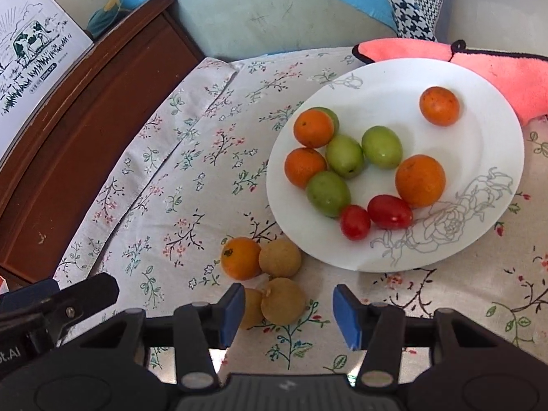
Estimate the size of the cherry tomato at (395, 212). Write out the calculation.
Actual size ≈ 2.8 cm
Endpoints: (367, 212), (412, 212)
Size in pixels = 412 − 367 = 45 px
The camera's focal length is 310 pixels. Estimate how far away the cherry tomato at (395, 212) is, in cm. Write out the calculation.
Distance = focal length × actual size / size in pixels = 310 × 2.8 / 45 = 19.3 cm
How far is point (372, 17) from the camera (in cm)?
29.9
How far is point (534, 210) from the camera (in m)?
0.153
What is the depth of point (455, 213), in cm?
16.4
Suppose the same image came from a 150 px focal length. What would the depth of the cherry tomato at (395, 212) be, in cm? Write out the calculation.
Distance = focal length × actual size / size in pixels = 150 × 2.8 / 45 = 9.3 cm
